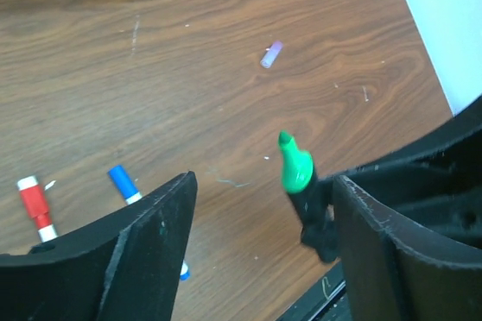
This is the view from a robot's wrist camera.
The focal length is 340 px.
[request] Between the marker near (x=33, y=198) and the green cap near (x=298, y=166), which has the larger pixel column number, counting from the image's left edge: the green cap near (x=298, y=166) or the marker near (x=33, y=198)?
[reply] the green cap
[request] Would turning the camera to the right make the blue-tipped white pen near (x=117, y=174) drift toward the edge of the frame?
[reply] yes
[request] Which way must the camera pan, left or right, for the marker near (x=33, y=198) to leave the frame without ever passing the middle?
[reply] right
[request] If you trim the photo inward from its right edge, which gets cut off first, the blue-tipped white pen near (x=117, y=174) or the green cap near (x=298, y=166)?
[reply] the green cap
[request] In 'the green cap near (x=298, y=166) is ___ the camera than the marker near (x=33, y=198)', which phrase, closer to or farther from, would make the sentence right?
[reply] closer to
